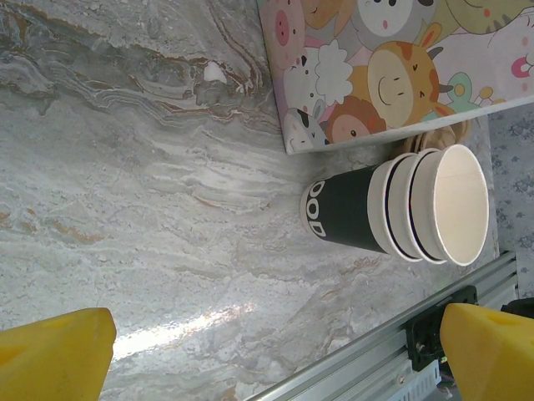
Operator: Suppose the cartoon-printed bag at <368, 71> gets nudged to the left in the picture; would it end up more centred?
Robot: Yes
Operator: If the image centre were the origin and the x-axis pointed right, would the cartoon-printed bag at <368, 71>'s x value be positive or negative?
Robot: Positive
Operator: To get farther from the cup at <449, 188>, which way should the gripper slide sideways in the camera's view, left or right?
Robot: Left
